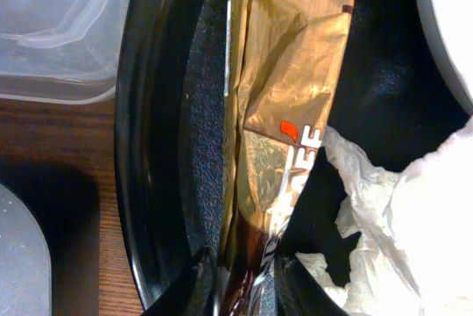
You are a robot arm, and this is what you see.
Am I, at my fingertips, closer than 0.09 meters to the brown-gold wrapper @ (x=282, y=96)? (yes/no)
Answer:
Yes.
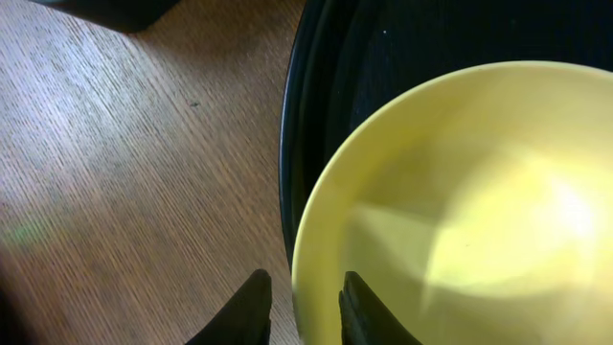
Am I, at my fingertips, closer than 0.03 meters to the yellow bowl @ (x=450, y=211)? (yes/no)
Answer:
No.
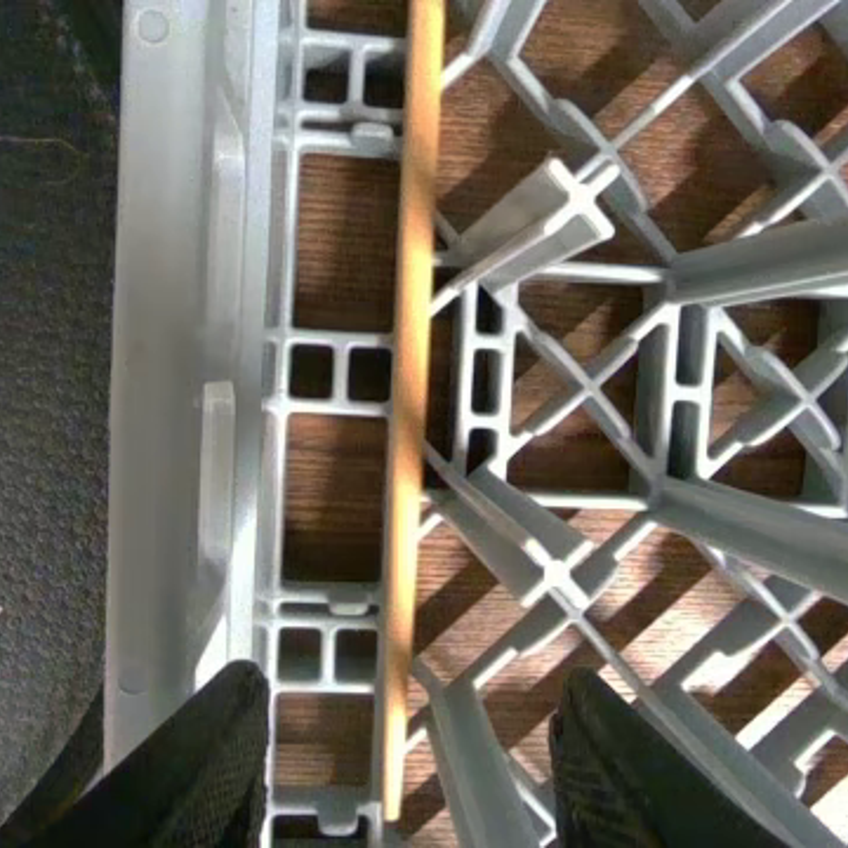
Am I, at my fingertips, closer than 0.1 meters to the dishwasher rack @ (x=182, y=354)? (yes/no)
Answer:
Yes.
